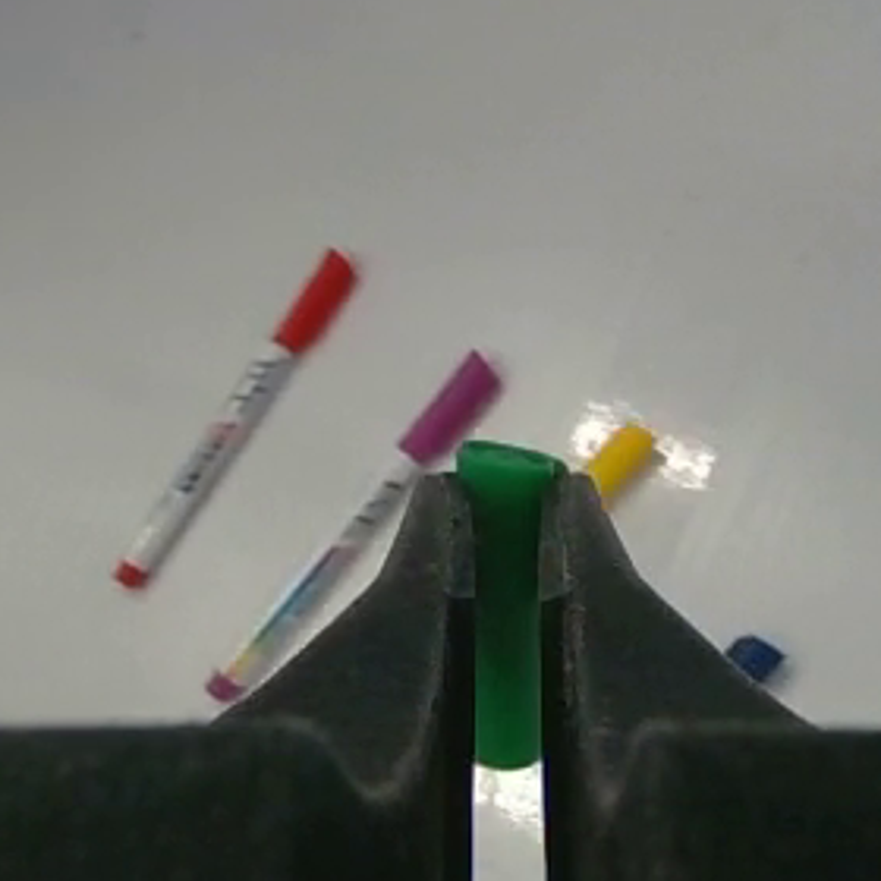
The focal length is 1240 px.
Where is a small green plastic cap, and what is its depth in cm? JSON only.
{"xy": [501, 517], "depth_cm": 13.0}
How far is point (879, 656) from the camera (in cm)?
33.4
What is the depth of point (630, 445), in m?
0.382
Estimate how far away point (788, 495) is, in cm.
36.5
